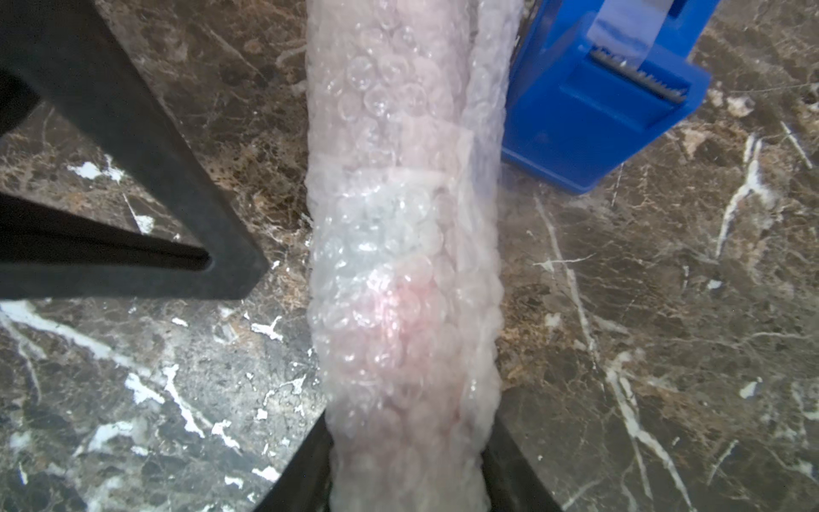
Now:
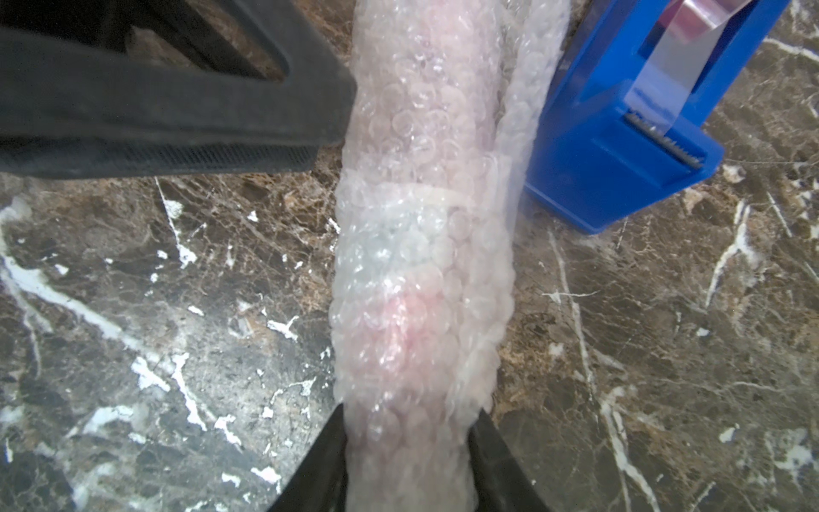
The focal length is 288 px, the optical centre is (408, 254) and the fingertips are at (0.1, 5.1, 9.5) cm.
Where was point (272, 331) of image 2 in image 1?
[257, 334]
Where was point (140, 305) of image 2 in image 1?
[125, 323]
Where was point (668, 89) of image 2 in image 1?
[640, 15]
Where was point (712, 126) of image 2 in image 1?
[712, 57]
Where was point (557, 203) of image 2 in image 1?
[539, 165]
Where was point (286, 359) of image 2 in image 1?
[273, 359]
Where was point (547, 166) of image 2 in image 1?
[520, 126]
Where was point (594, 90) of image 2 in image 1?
[559, 31]
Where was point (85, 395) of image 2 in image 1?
[85, 415]
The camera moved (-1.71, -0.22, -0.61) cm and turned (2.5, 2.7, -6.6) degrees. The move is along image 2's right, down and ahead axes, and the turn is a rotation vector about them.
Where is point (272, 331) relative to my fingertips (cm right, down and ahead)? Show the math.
Same point in image 1: (257, 334)
Lens distortion: small
Without the rotation = (257, 334) rotated by (-2.5, -2.7, 6.6) degrees = (228, 331)
Shift in x = 228 - 272 = -44 px
Pixels from centre = 228 - 408 = -180 px
Depth = (focal length * move right - pixels from centre * move ahead) / shift = (288 * (-1.71) - (-180) * (-0.61)) / (-44) = (-492.48 - 109.8) / (-44) = -602.28 / (-44) = 13.7 cm
Right of the camera ~ -6.5 cm
Down from the camera ~ 3.4 cm
Offset = (right, down, depth) - fingertips = (-6.5, 3.4, 13.7) - (0.1, 5.1, 9.5) = (-6.6, -1.7, 4.2) cm
Between the fingers? no
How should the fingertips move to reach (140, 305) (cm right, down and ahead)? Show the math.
Same point in image 1: (125, 323)
Lens distortion: small
Without the rotation = (125, 323) rotated by (-2.5, -2.7, 6.6) degrees = (87, 304)
Shift in x = 87 - 140 = -53 px
Pixels from centre = 87 - 408 = -321 px
Depth = (focal length * move right - pixels from centre * move ahead) / shift = (288 * (-1.71) - (-321) * (-0.61)) / (-53) = (-492.48 - 195.81) / (-53) = -688.29 / (-53) = 13.0 cm
Right of the camera = (x - centre x) * depth / focal length = (140 - 408) * 13.0 / 288 = -12.1 cm
Down from the camera = (y - centre y) * depth / focal length = (305 - 254) * 13.0 / 288 = 2.3 cm
Offset = (right, down, depth) - fingertips = (-12.1, 2.3, 13.0) - (0.1, 5.1, 9.5) = (-12.2, -2.8, 3.5) cm
Between the fingers? no
